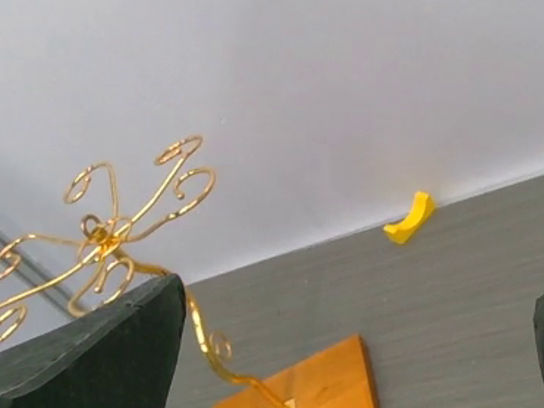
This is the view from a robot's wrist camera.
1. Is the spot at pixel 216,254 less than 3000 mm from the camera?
Yes.
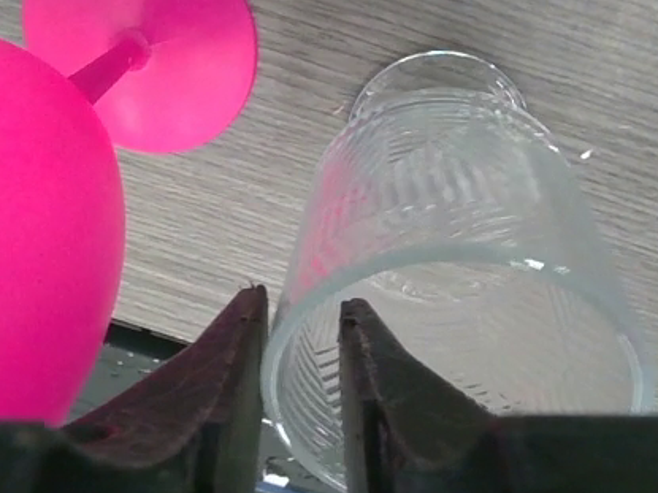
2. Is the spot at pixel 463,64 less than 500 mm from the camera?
Yes.
